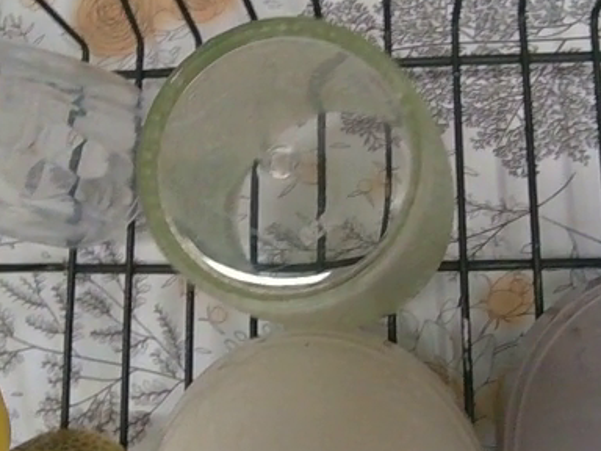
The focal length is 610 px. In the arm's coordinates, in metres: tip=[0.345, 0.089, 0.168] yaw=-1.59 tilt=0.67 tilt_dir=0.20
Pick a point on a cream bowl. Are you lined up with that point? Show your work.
Cream bowl: pixel (312, 422)
Where the gripper would land, going straight down: (359, 355)
Gap right in the image: about -0.011 m
Gap up in the image: about -0.015 m
Image right, in the arm's axes = (cos(yaw), sin(yaw)) = (cos(-1.59), sin(-1.59)) = (-0.019, -1.000)
Image up, in the arm's axes = (-sin(yaw), cos(yaw)) = (1.000, -0.019)
Move = gap right * image right + gap up * image up = -0.011 * (-0.019, -1.000) + (-0.015) * (1.000, -0.019) = (-0.015, 0.011) m
Target = tip + move = (0.345, 0.089) + (-0.015, 0.011) = (0.330, 0.100) m
Length of the move = sqrt((-0.015)^2 + 0.011^2) = 0.019 m
Lined up (within 0.02 m)? 0.019 < 0.02, so yes
